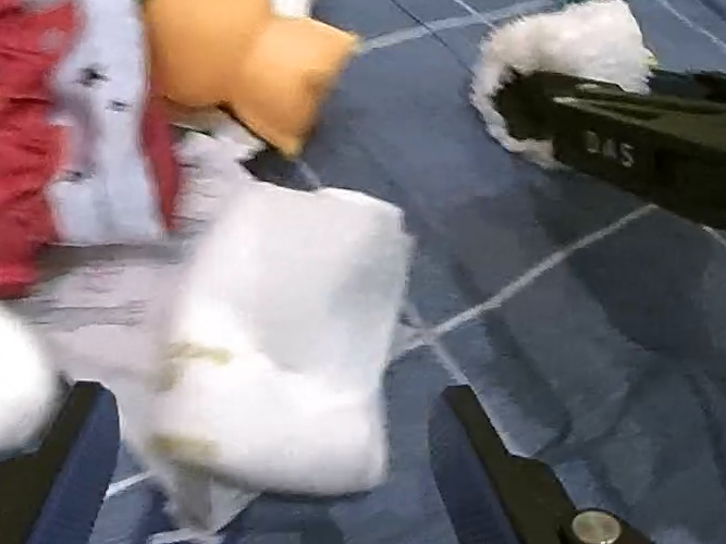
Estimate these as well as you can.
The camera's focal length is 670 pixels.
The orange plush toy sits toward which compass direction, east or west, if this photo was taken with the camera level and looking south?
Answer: east
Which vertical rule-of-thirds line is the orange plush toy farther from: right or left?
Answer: right
